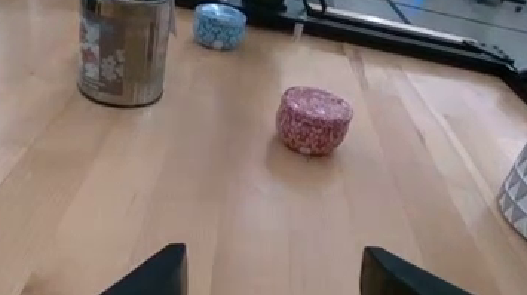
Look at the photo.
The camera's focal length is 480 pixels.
Checking: how far is the blue patterned round candle from my camera right now? Tell me briefly.
Answer:
The range from the camera to the blue patterned round candle is 21.8 inches.
how wide is the blue patterned round candle, more than 1 inch?
Answer:
Yes.
